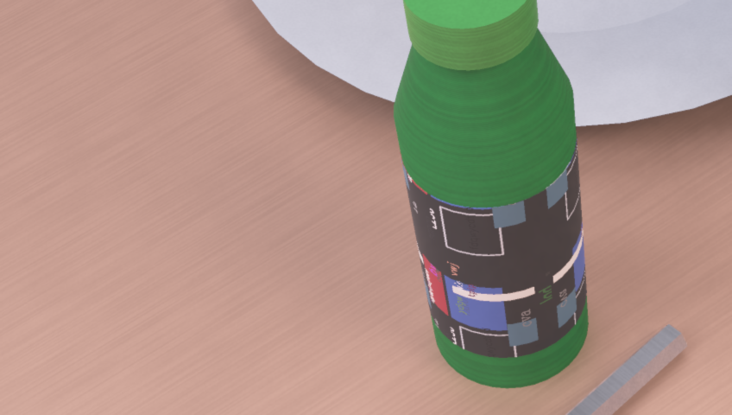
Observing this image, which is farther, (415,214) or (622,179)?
(622,179)

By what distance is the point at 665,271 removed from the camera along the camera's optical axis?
18.89 inches

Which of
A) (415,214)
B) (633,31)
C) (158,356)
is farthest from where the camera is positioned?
(633,31)

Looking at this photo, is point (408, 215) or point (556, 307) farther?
point (408, 215)

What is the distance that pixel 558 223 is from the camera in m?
0.42

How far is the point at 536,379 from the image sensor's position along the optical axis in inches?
18.10

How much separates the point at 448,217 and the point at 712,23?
15.7 cm

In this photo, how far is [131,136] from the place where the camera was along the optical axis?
1.782 ft

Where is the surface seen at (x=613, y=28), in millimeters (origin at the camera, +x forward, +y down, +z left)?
(538, -57, -79)

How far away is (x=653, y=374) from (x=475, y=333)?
51 millimetres

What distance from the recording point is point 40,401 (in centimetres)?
48.1

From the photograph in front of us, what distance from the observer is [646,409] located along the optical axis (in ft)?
1.48

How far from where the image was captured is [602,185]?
503 millimetres

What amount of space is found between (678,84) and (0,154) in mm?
218

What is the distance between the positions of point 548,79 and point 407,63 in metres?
0.03

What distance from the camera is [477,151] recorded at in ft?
1.28

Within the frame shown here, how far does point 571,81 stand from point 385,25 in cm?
6.7

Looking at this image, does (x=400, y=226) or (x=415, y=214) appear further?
(x=400, y=226)

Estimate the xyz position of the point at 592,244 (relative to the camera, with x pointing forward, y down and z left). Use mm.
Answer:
(489, 11, -66)

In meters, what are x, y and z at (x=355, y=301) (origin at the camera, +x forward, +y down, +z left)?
(0.488, 0.027, 0.003)

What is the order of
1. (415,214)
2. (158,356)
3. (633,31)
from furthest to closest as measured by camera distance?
(633,31) → (158,356) → (415,214)

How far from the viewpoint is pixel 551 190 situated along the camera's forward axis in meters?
0.41

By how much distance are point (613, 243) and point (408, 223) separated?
0.06 m
